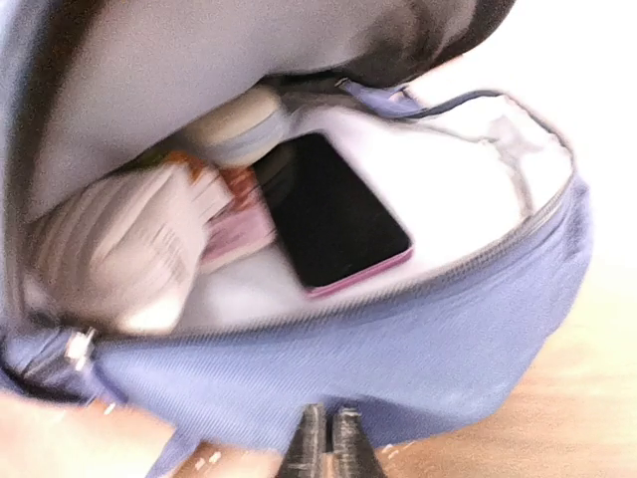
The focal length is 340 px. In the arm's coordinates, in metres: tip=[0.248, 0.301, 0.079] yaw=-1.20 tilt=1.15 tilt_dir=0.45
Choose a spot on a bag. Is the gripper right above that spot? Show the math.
Bag: at (211, 382)
Where the gripper would land: (353, 443)
Error right in the image ≈ -0.038 m
Error up in the image ≈ 0.010 m
Image right, in the arm's axes = (cos(yaw), sin(yaw)) = (cos(-1.20), sin(-1.20)) = (0.362, -0.932)
Image up, in the arm's axes = (-sin(yaw), cos(yaw)) = (0.932, 0.362)
Move = error right · image right + error up · image up = -0.038 · (0.362, -0.932) + 0.010 · (0.932, 0.362) = (-0.004, 0.039) m
Target = tip + move = (0.248, 0.301) + (-0.004, 0.039) = (0.244, 0.340) m
Distance to move = √((-0.004)² + 0.039²) = 0.039 m
Lined up (within 0.02 m)? 0.039 ≥ 0.02, so no
